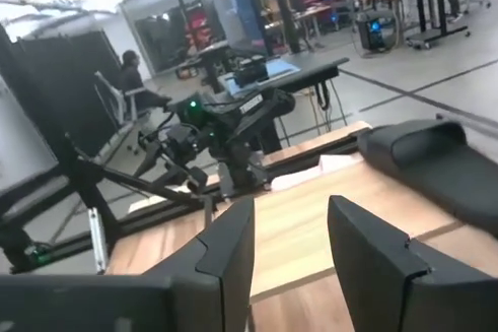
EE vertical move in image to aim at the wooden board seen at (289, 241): Down.
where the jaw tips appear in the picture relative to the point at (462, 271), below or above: Above.
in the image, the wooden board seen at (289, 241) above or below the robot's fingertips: Below.
